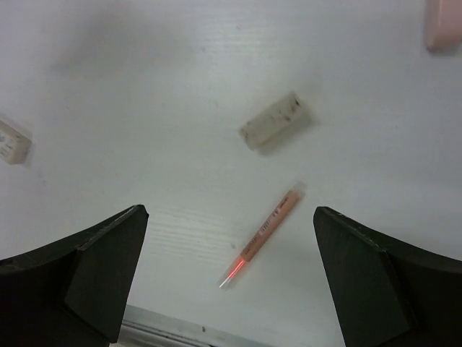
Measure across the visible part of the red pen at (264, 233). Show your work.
Physical span ≈ 12.2 cm
Edges: (221, 288), (299, 189)
Apparent span = √((299 − 221)² + (288 − 189)²) = 126 px
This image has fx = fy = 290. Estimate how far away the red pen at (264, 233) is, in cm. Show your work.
Depth = focal length × physical span / apparent span = 290 × 12.2 / 126 = 28.1 cm
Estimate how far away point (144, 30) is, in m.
0.27
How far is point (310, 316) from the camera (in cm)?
25.6
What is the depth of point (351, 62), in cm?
22.4
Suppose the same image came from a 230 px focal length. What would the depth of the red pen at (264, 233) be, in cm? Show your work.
Depth = focal length × physical span / apparent span = 230 × 12.2 / 126 = 22.3 cm
